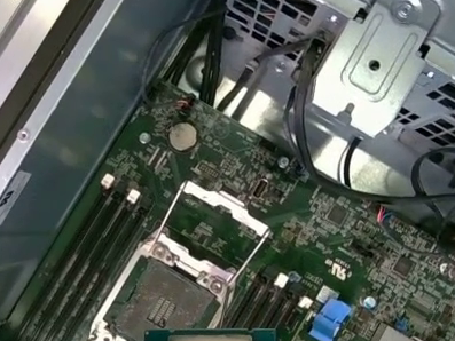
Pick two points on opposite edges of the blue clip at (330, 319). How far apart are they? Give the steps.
True size ≈ 3.1 cm
Edge pixels: (318, 339), (341, 301)
Apparent size = sqrt((341 - 318)^2 + (339 - 301)^2) = 44 px
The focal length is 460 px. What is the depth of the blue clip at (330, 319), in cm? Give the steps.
Depth = focal length * true size / apparent size = 460 * 3.1 / 44 = 32.4 cm
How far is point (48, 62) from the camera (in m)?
0.178
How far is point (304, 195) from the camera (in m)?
0.324
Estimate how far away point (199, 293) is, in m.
0.315
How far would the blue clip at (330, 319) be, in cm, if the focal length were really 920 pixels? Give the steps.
Depth = focal length * true size / apparent size = 920 * 3.1 / 44 = 64.8 cm
